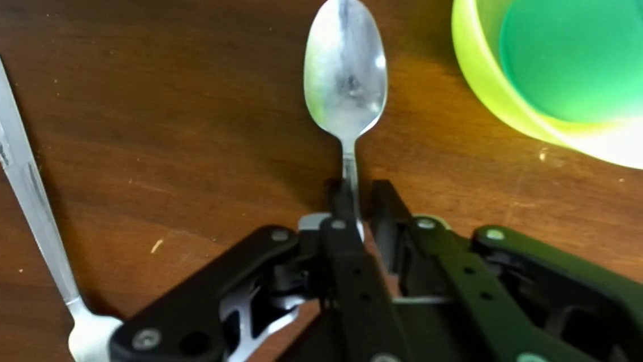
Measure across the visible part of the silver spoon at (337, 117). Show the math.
Physical size ≈ 2.7 cm
Endpoints: (312, 117), (379, 117)
Apparent size = 379 − 312 = 67 px
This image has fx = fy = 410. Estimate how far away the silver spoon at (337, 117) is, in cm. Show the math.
Distance = focal length × physical size / apparent size = 410 × 2.7 / 67 = 16.5 cm
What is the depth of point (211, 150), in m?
0.177
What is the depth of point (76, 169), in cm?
17.9
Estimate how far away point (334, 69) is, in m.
0.165
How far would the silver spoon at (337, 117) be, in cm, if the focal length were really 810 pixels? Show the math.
Distance = focal length × physical size / apparent size = 810 × 2.7 / 67 = 32.6 cm
